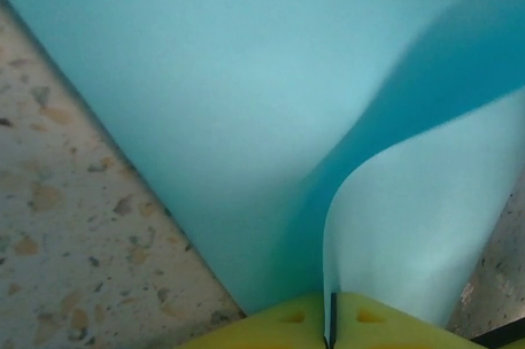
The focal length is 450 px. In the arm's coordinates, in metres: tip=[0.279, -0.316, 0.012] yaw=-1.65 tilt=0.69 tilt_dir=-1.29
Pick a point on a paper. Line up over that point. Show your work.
Paper: at (276, 40)
Going straight down, the gripper lands at: (325, 312)
Gap right in the image ≈ -0.010 m
Gap up in the image ≈ 0.056 m
Image right, in the arm's axes = (cos(yaw), sin(yaw)) = (cos(-1.65), sin(-1.65)) = (-0.079, -0.997)
Image up, in the arm's axes = (-sin(yaw), cos(yaw)) = (0.997, -0.079)
Move = gap right × image right + gap up × image up = -0.010 × (-0.079, -0.997) + 0.056 × (0.997, -0.079) = (0.057, 0.006) m
Goal = tip + move = (0.279, -0.316) + (0.057, 0.006) = (0.336, -0.310) m
Length of the move = √(0.057² + 0.006²) = 0.057 m
Lined up to begin with (within 0.02 m)? 0.057 ≥ 0.02, so no
